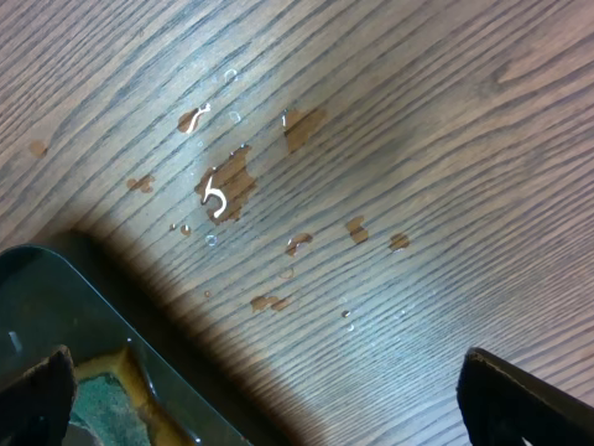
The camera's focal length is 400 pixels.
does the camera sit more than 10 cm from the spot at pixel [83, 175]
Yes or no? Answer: yes
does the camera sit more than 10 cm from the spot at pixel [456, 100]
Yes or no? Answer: yes
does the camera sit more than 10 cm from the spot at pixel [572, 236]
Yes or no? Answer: yes
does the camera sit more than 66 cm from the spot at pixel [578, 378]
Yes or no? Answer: no
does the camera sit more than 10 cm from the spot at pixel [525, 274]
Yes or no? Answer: yes
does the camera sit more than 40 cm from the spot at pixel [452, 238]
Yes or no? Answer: no
